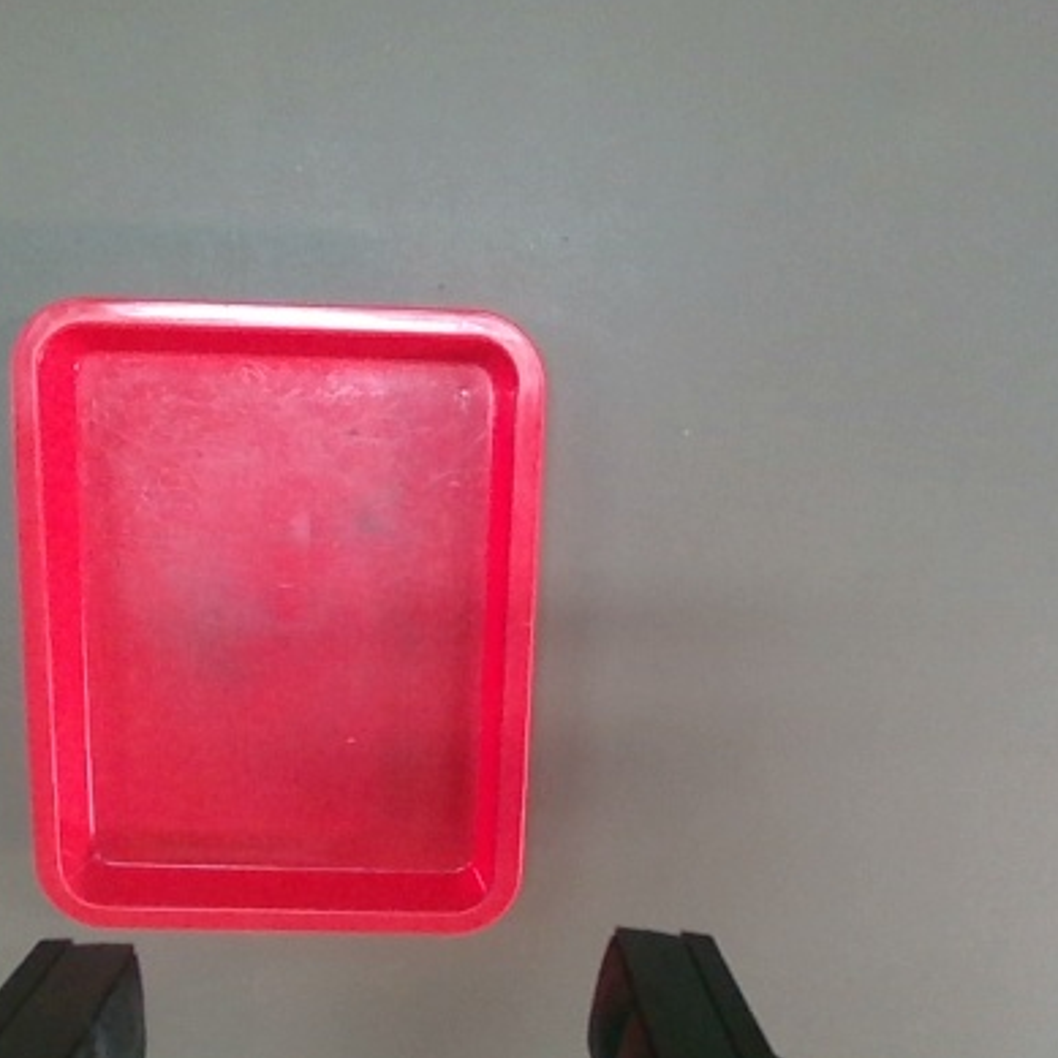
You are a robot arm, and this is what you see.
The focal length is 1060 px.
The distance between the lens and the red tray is 22.1 inches.
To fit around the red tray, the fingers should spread 10.3 inches.
